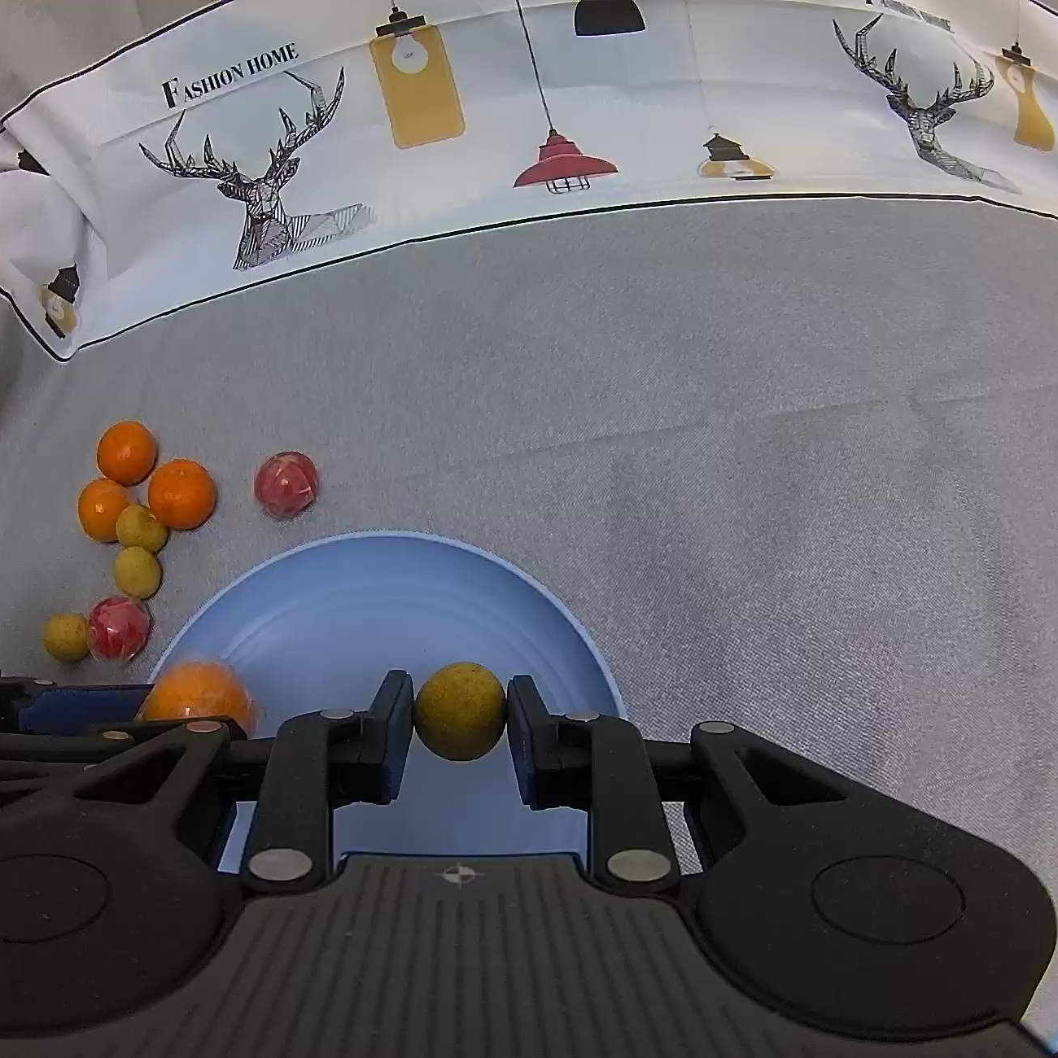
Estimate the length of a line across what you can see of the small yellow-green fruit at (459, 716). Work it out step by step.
Physical span: about 2.3 cm
Edge pixels: (459, 662), (459, 762)
Span in the image = 762 - 662 = 100 px
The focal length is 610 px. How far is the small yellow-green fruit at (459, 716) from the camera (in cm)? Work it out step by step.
Depth = focal length * physical span / span in the image = 610 * 2.3 / 100 = 14.0 cm
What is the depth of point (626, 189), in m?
0.385
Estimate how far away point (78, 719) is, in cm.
16.5
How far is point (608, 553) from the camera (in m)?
0.248
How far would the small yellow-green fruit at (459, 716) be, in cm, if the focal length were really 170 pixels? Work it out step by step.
Depth = focal length * physical span / span in the image = 170 * 2.3 / 100 = 3.9 cm
